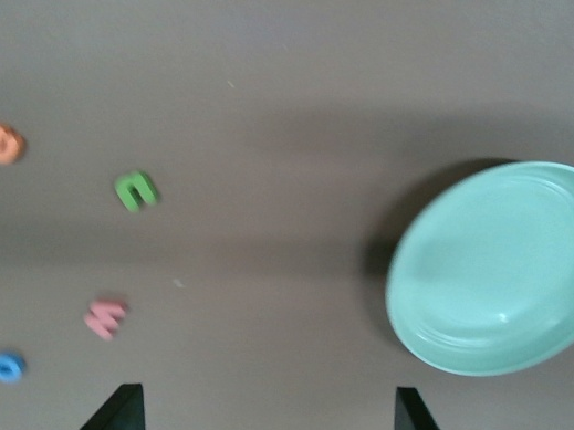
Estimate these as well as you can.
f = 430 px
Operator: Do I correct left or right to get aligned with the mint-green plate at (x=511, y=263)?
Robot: right
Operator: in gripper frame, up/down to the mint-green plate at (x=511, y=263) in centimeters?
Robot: up: 1.7
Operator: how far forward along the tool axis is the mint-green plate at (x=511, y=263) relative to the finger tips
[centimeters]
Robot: 20.2
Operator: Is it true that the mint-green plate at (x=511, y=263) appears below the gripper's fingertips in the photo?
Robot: no
